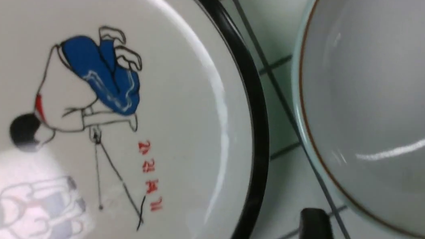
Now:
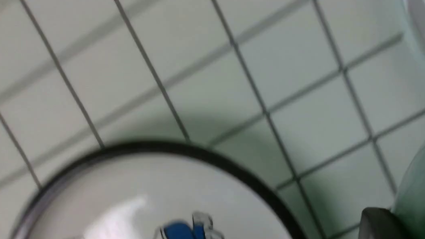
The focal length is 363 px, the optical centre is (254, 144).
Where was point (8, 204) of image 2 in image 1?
out of view
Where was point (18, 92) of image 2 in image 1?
out of view
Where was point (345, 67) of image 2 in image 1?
out of view
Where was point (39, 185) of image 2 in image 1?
out of view
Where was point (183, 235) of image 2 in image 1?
[87, 54]
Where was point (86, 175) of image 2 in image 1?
out of view
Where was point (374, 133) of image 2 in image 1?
out of view
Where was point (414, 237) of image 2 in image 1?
on the gripper
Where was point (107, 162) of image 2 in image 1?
out of view
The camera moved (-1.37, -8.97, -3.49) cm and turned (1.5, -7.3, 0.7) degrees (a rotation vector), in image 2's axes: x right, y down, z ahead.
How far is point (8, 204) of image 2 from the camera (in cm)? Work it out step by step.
Match in image 1: out of view, so can't triangulate
Depth by eye: about 22.3 cm
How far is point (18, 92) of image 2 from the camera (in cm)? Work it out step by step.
Match in image 1: out of view, so can't triangulate
Depth by eye: about 21.1 cm
